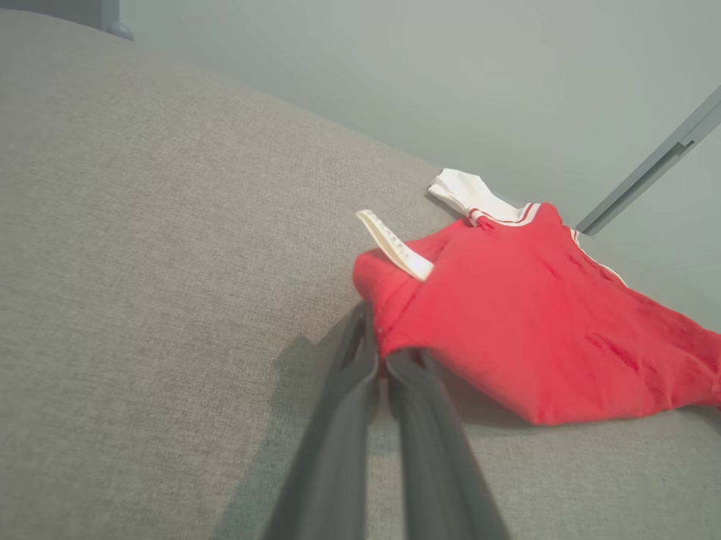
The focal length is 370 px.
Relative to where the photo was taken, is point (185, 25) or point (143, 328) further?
point (185, 25)

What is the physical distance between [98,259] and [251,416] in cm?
10.5

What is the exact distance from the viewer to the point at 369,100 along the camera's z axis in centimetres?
67.6

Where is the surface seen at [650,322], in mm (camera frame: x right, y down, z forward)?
(255, 46, 304)

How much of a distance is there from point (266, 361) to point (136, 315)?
2.39 inches

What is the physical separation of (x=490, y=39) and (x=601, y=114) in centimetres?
25.7

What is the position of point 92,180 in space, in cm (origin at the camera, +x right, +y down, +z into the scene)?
(-14.7, -4.9, 21.1)

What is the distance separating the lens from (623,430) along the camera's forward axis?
0.238 metres

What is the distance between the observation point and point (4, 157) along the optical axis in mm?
202

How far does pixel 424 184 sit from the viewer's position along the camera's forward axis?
0.367 metres

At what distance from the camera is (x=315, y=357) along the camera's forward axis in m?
0.189

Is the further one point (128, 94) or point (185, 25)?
point (185, 25)

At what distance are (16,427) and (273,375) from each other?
0.092 metres

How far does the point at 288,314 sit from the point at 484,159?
2.153 ft

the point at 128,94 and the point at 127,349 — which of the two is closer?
the point at 127,349

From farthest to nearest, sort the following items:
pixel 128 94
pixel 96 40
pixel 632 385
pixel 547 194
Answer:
pixel 547 194, pixel 96 40, pixel 128 94, pixel 632 385

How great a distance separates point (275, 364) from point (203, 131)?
0.633 ft

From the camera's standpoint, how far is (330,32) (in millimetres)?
607

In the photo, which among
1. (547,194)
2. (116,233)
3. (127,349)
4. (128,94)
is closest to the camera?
(127,349)

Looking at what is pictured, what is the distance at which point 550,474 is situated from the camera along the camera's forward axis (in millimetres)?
197

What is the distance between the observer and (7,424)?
5.12 inches

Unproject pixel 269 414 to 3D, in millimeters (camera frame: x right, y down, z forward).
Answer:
(-40, 64, 163)

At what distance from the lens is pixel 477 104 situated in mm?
666
